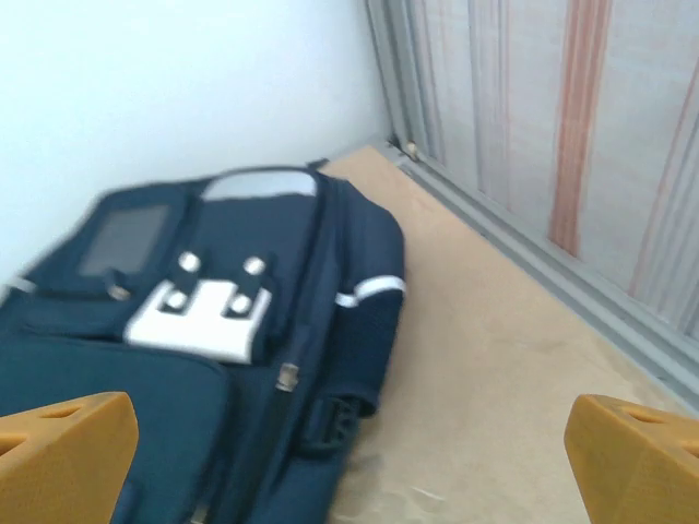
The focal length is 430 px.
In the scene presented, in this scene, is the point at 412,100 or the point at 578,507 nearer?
the point at 578,507

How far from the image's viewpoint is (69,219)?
1.697 feet

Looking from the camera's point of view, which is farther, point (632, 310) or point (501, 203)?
point (501, 203)

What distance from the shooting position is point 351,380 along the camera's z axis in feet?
0.843

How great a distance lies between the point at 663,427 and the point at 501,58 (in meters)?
0.340

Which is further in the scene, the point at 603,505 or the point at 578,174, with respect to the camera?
the point at 578,174

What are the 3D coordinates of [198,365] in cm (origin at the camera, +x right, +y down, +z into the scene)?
(-9.4, 6.7, 27.1)

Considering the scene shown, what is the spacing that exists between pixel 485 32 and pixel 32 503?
0.396 metres

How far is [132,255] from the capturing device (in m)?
0.380

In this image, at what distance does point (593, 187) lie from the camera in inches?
12.66

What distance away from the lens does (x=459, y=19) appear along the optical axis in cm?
37.2

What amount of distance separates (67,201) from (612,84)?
552 mm

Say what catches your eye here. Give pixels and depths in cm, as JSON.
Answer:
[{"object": "bag", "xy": [220, 329], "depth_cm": 29.6}]

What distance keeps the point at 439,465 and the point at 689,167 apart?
227 mm

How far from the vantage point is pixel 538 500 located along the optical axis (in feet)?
0.734

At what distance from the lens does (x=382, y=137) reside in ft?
1.986

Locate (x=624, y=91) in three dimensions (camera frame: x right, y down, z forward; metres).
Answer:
(0.171, -0.104, 0.263)

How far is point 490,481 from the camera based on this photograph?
236 millimetres
